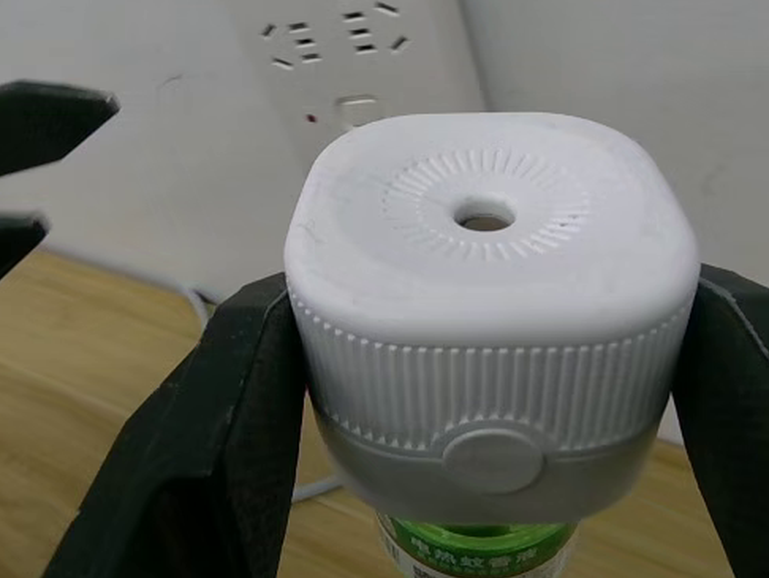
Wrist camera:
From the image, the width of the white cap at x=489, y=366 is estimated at 4.9 cm.
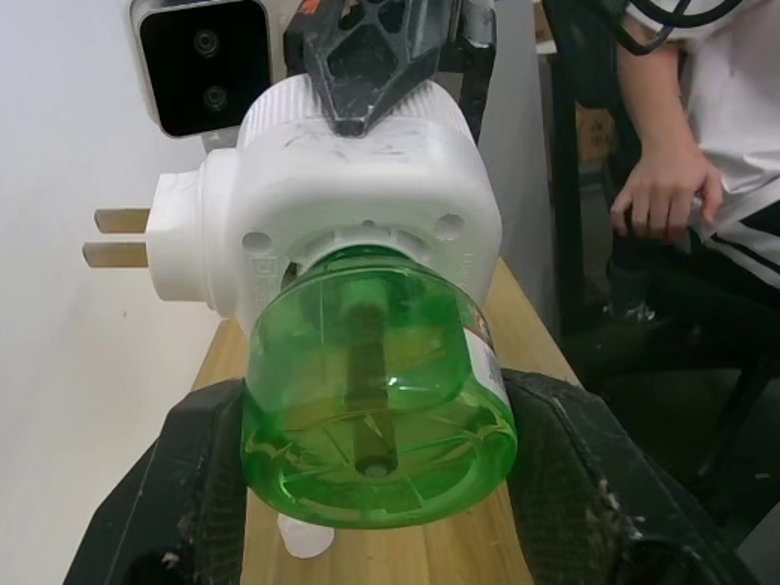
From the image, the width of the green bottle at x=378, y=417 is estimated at 3.9 cm.
